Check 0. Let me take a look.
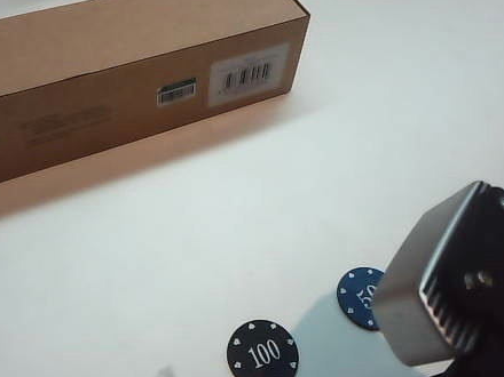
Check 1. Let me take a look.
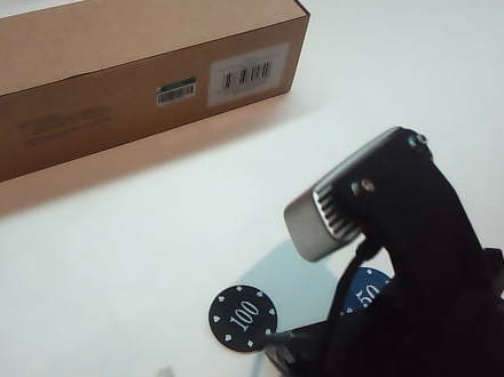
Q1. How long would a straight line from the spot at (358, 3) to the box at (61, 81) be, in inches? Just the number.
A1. 11.7

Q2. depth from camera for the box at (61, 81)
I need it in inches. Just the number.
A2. 11.2

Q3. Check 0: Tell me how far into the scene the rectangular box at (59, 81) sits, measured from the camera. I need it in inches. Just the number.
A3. 11.2

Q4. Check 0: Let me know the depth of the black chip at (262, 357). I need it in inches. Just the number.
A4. 10.9

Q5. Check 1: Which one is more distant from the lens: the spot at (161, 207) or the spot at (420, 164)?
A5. spot at (161, 207)

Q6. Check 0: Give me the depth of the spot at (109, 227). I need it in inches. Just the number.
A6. 12.2

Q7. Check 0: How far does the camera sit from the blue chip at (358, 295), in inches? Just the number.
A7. 12.1

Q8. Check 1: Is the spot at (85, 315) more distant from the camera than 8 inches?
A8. Yes.

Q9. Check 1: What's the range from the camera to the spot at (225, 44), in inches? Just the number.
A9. 13.0

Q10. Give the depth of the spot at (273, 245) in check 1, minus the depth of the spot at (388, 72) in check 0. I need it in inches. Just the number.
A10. -4.4

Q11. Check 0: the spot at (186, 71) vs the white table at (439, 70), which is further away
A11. white table at (439, 70)

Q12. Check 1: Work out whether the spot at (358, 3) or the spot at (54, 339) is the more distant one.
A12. spot at (358, 3)

